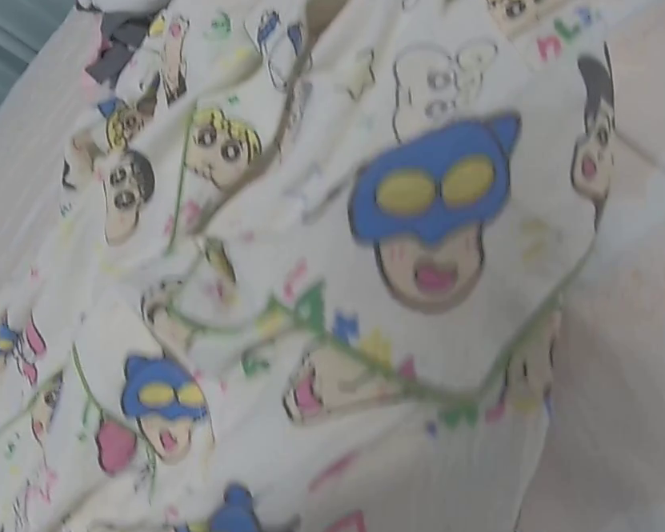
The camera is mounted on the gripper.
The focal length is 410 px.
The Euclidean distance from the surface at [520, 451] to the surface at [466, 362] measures 3 centimeters.
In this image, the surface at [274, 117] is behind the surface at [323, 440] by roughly 7 centimeters.
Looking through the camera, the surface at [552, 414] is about 10 centimeters away.
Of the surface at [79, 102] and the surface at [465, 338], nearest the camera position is the surface at [465, 338].
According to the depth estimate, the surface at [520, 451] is 10 centimeters from the camera.
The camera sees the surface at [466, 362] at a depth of 11 centimeters.
